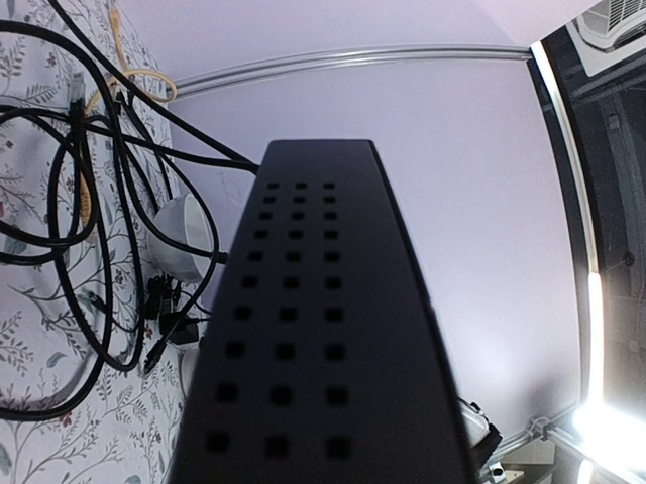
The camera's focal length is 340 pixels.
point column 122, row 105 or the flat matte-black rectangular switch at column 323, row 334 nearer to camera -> flat matte-black rectangular switch at column 323, row 334
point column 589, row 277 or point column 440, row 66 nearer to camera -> point column 440, row 66
